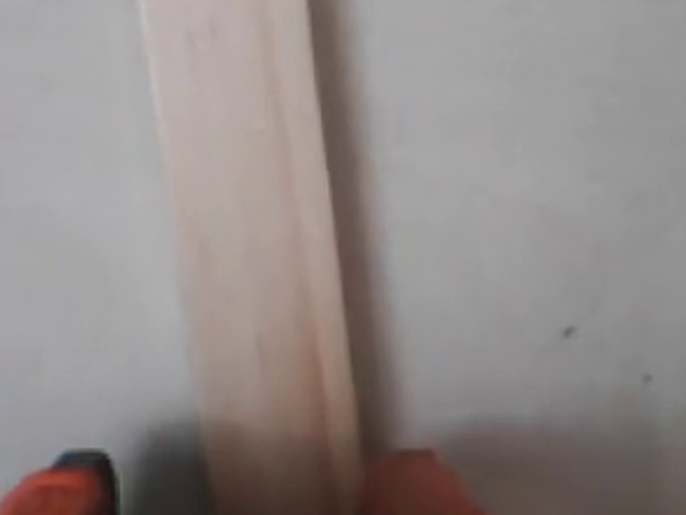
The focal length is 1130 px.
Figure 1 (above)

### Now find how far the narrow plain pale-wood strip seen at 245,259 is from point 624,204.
Around 43 millimetres

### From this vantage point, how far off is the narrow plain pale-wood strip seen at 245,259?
Around 125 millimetres

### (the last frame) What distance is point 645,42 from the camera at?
Around 130 millimetres

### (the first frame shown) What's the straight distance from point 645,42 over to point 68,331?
Around 72 millimetres

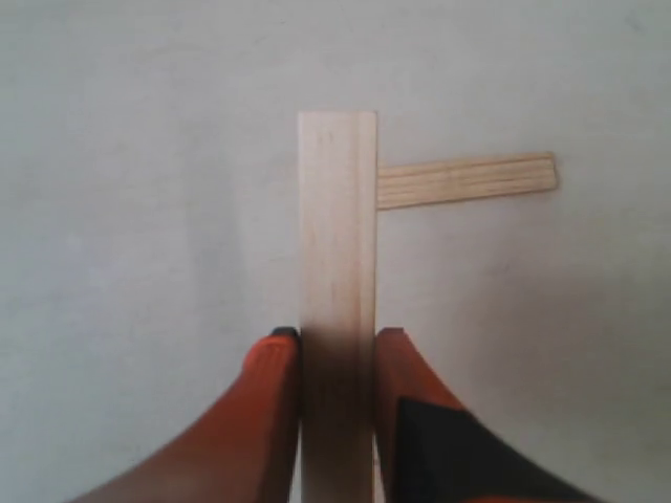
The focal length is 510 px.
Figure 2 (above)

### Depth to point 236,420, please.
Around 77 millimetres

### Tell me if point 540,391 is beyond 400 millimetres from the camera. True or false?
False

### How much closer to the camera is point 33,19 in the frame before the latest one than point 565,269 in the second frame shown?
113 millimetres

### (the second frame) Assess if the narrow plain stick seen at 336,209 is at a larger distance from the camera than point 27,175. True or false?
False

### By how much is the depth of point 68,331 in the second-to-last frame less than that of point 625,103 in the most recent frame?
129 millimetres

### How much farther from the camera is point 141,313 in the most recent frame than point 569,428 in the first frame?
64 millimetres

